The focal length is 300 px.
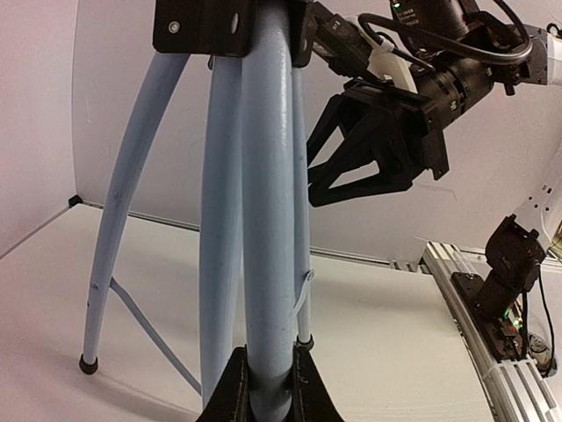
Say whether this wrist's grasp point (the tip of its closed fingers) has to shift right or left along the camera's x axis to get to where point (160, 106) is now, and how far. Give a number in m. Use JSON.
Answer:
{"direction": "left", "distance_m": 0.041}

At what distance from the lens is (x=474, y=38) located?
19.1 centimetres

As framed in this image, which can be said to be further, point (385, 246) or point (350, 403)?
point (385, 246)

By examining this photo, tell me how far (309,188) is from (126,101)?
1.419 feet

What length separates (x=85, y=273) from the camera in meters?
0.36

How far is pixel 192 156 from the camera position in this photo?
0.51 metres

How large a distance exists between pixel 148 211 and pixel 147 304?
268 millimetres

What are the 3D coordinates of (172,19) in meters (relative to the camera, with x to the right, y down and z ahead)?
(-0.028, -0.052, 0.070)

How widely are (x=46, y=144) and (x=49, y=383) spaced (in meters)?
0.42

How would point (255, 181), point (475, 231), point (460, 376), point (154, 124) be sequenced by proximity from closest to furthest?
point (255, 181) < point (154, 124) < point (460, 376) < point (475, 231)

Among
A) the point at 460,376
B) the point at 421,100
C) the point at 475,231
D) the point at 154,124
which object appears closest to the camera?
the point at 154,124

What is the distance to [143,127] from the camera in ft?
0.34

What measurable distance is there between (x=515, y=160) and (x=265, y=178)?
0.64 m

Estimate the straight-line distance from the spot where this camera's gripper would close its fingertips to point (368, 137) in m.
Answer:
0.15

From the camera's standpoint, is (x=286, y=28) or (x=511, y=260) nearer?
(x=286, y=28)

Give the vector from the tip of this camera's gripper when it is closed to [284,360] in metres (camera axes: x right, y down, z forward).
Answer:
(0.004, -0.011, -0.020)

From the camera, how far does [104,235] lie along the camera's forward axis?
0.428 ft

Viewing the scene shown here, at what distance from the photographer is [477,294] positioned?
1.279 ft

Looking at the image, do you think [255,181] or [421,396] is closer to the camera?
[255,181]

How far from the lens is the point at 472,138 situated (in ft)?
1.50

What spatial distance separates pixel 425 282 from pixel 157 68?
0.52 metres

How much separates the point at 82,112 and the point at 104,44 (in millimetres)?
140

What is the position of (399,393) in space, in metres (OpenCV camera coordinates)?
(0.140, 0.207, 0.266)

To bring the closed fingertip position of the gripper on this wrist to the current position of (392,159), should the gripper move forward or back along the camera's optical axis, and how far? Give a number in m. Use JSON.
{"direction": "forward", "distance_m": 0.111}

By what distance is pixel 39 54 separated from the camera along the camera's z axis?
35.6 cm

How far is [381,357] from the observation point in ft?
1.03

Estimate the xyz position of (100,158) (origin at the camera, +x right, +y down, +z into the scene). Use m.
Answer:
(-0.343, -0.094, 0.527)
